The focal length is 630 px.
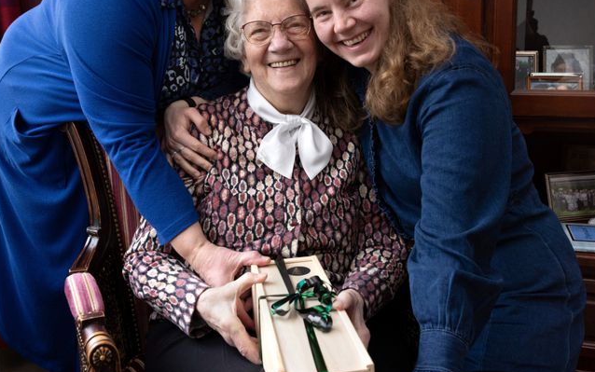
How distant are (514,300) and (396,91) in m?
0.47

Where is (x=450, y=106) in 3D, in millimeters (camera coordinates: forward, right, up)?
(1144, 280, 144)

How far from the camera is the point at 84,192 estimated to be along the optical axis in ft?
5.31

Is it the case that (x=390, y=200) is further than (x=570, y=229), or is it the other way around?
(x=570, y=229)

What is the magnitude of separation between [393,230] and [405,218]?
0.18 ft

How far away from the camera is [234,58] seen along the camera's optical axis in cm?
146

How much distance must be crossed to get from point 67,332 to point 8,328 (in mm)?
174

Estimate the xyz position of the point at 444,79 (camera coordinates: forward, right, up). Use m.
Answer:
(1.16, 0.27, 0.20)

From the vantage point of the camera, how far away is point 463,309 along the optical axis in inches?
43.0

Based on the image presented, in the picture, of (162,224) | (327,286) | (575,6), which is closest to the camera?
(327,286)

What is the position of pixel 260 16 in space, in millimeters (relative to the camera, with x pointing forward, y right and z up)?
(1329, -78, 361)

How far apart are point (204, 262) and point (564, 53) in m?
1.32

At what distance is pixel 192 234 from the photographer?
1290 millimetres

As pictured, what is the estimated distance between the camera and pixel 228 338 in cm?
119

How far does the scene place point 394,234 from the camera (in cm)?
141

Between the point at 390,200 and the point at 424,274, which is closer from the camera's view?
the point at 424,274

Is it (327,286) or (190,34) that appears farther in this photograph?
(190,34)

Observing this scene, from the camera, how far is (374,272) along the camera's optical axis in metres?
1.32

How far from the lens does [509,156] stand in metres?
1.18

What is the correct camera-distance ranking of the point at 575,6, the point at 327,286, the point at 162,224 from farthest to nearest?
the point at 575,6, the point at 162,224, the point at 327,286

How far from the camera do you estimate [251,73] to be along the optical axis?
1396 millimetres

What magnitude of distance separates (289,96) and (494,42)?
0.87m

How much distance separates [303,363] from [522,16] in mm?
1484
